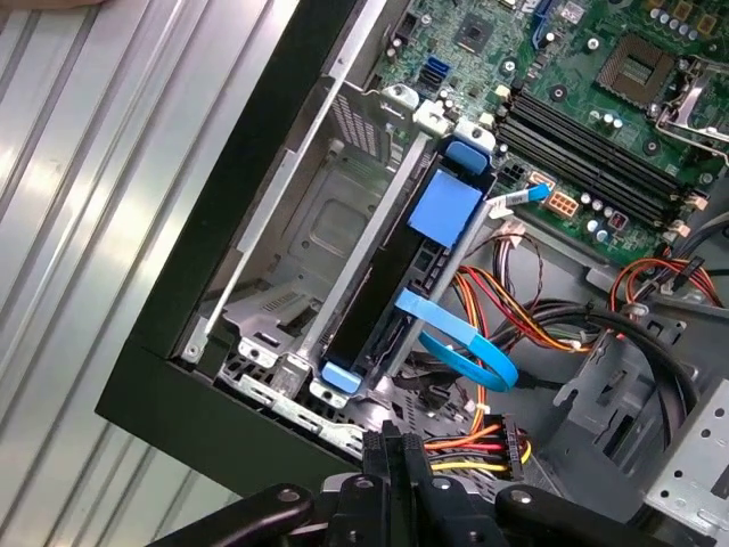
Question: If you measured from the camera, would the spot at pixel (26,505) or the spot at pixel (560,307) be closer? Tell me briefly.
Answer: The spot at pixel (560,307) is closest.

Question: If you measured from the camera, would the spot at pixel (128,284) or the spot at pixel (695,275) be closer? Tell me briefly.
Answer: The spot at pixel (695,275) is closest.

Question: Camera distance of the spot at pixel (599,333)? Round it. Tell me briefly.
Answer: 29 centimeters from the camera.

